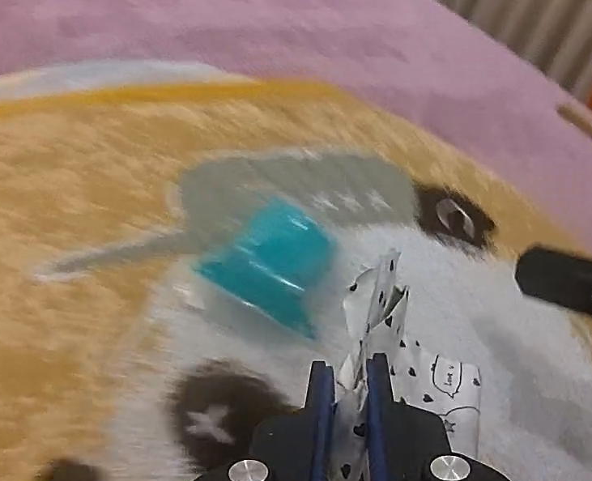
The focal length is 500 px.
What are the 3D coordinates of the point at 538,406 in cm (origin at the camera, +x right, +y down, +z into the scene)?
(11.0, 7.7, 20.0)

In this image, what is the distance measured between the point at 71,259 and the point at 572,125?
1.258m

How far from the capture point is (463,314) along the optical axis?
0.230 meters

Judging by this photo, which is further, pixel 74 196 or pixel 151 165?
pixel 151 165

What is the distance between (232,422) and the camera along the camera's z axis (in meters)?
0.166

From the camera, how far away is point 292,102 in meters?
0.316

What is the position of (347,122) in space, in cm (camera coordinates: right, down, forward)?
(3.2, -7.7, 31.8)

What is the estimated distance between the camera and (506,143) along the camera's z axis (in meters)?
0.888

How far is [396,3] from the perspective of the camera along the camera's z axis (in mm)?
1456

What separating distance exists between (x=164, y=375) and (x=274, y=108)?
0.190 meters

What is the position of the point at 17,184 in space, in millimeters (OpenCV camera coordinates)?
(-134, -27, 211)

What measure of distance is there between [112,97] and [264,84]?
102 millimetres

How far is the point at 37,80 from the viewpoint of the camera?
27.7cm

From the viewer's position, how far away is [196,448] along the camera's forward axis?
0.511 ft

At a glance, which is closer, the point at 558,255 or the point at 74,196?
the point at 558,255

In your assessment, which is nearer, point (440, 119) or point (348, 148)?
point (348, 148)

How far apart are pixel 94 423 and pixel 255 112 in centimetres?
20.7

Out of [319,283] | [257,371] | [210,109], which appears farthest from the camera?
[210,109]

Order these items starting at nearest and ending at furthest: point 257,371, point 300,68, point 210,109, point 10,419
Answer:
point 10,419 < point 257,371 < point 210,109 < point 300,68

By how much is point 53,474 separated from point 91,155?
0.157 meters

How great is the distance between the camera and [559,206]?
30.23 inches

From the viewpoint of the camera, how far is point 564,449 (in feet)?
0.608

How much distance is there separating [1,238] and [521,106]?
3.817 ft
